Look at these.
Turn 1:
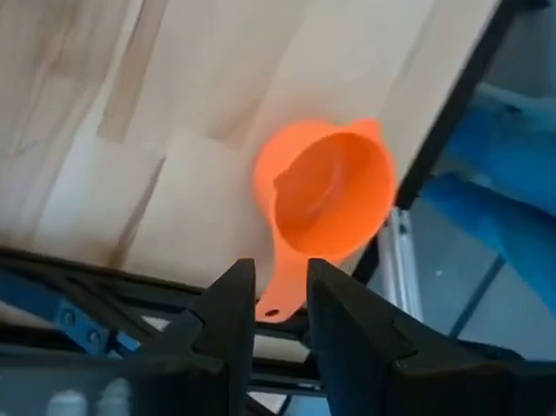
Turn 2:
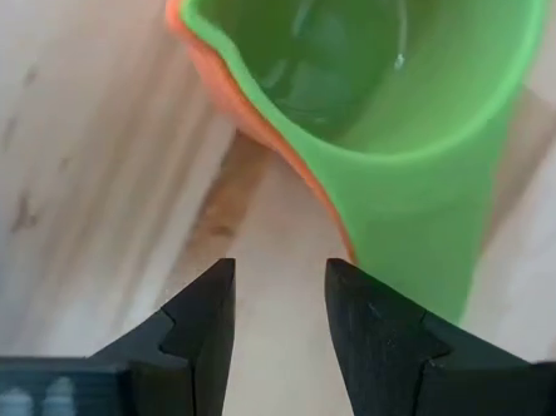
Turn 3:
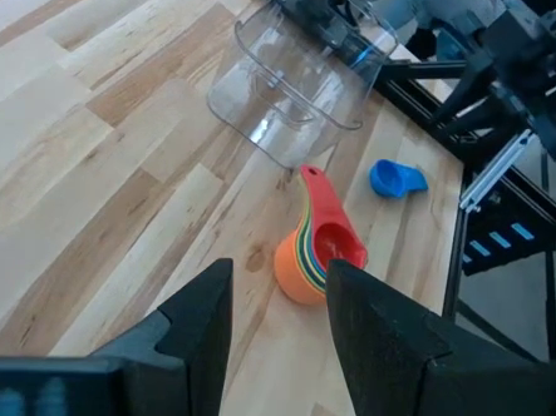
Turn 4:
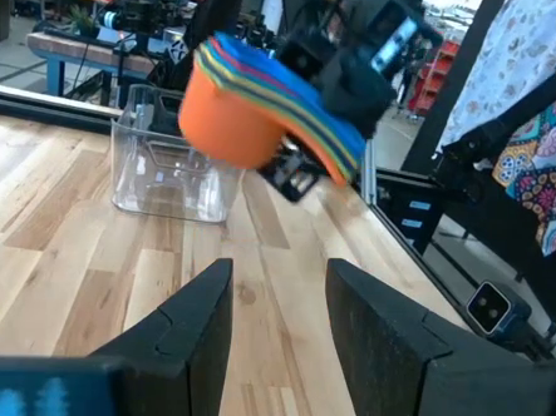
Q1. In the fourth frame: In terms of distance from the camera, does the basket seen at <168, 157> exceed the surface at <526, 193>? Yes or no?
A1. No

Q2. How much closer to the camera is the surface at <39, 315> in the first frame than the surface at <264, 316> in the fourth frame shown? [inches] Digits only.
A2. 6.4

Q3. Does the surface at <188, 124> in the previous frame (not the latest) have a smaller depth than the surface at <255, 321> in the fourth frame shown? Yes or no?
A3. No

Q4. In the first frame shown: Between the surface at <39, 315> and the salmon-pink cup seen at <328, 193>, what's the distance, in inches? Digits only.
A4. 8.1

